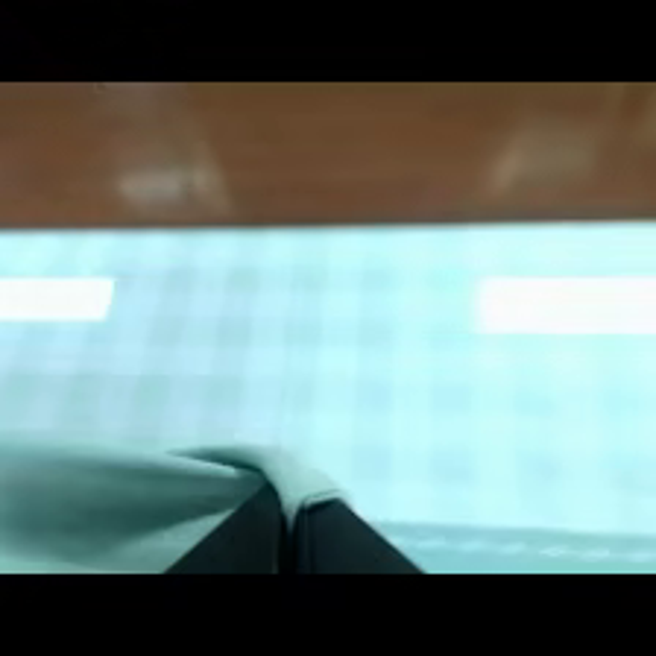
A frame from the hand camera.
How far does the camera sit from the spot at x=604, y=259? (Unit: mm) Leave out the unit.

770

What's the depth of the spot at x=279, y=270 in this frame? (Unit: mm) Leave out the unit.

819

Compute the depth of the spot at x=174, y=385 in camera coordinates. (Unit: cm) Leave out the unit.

75.1

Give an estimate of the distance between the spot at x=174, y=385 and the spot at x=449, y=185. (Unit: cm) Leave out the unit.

43.0

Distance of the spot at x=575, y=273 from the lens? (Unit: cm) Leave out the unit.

76.3

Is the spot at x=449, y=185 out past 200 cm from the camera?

no

